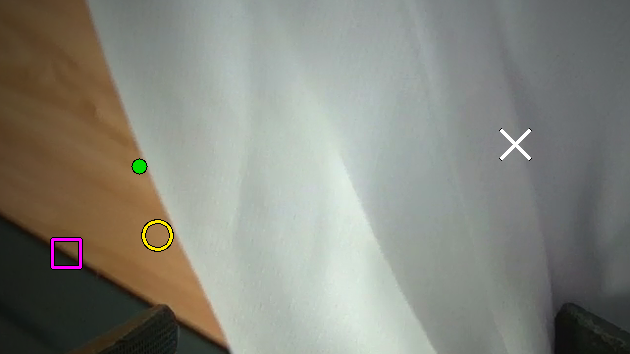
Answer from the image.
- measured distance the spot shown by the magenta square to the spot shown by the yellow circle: 2.6 in
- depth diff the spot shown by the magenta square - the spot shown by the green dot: 2.2 in
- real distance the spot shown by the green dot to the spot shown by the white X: 5.3 in
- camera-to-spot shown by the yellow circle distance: 9.1 in
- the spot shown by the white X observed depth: 5.3 in
